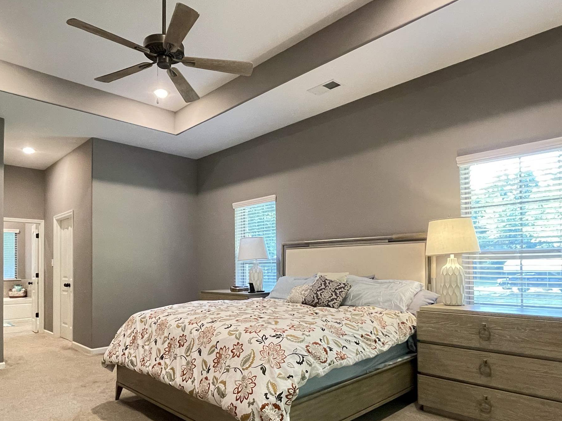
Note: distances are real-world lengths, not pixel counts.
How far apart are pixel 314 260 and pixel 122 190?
283 cm

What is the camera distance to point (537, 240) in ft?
9.75

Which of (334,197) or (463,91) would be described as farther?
(334,197)

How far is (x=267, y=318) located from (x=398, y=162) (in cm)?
212

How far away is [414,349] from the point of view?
3020 mm

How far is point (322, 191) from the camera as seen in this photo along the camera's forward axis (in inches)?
180

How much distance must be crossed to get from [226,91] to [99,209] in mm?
2262

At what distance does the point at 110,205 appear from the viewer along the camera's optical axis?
5.33 meters

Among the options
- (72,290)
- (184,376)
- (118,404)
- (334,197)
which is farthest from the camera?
(72,290)

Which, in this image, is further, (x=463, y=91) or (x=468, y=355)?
(x=463, y=91)

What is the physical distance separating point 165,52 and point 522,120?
8.63 feet

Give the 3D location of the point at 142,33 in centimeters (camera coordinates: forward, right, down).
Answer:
(354, -114, -143)

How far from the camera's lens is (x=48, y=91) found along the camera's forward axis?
13.9 feet

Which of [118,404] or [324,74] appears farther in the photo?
[324,74]

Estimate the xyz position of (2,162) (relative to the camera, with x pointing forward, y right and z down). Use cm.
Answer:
(447, -300, -48)

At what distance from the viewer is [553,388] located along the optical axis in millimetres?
2242

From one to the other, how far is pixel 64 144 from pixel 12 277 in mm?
4007

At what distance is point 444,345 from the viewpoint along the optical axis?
270 cm

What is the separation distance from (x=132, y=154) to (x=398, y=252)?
12.7ft

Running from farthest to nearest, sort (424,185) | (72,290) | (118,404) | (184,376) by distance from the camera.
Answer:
(72,290), (424,185), (118,404), (184,376)

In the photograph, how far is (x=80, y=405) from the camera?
305 cm

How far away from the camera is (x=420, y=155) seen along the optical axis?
373 cm

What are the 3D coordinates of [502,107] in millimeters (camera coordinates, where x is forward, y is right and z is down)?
(3264, 1728, -781)
